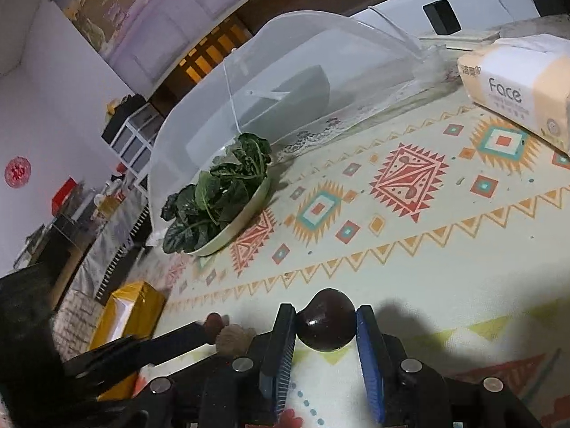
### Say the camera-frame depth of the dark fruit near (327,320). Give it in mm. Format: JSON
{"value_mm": 113}

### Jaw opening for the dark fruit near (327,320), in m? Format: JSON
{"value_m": 0.028}

